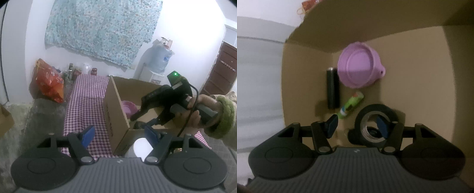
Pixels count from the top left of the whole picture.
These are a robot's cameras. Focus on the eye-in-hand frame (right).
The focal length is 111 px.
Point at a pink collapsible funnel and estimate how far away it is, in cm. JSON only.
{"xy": [360, 68], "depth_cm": 19.1}
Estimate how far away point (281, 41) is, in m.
0.830
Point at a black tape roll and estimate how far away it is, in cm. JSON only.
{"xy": [361, 119], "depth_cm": 16.2}
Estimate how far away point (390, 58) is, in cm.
17.1
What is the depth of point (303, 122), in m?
0.163
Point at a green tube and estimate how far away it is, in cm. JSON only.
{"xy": [351, 104], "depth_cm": 18.6}
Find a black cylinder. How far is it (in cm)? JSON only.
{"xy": [332, 89], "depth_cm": 20.6}
